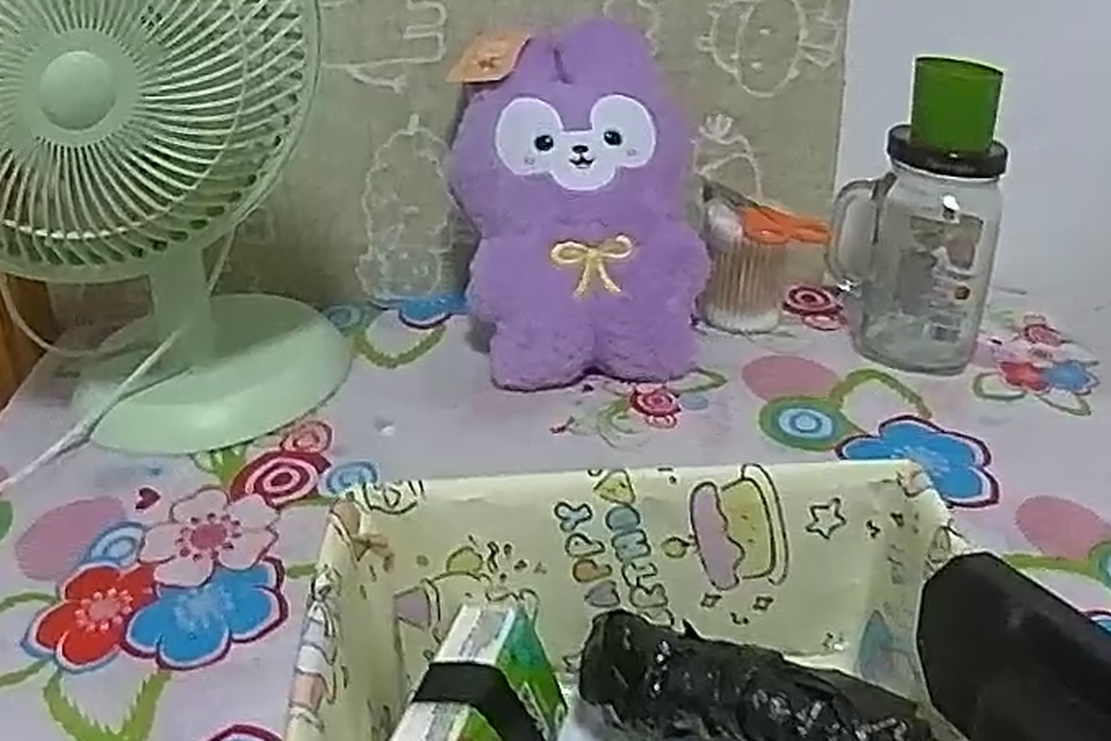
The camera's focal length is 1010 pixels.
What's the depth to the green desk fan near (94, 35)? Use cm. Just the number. 34.5
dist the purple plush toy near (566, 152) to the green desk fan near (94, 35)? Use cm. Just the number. 26.9
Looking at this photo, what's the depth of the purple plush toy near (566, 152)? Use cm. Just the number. 53.8
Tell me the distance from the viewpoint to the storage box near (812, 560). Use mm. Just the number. 341
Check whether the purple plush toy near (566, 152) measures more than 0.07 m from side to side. Yes
